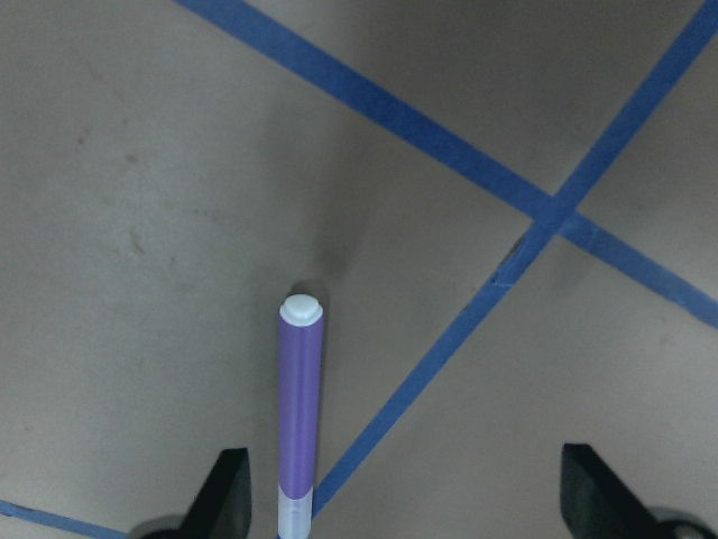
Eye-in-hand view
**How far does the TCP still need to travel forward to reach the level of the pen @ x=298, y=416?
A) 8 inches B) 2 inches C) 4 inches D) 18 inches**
B

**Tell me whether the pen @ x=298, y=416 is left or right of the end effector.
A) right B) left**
B

